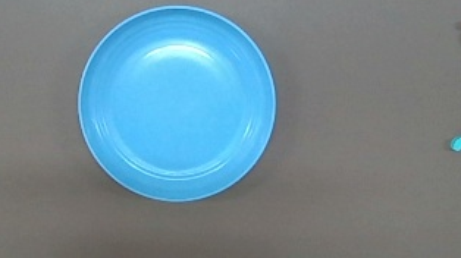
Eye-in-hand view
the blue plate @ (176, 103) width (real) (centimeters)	19.9
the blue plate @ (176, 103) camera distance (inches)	23.2
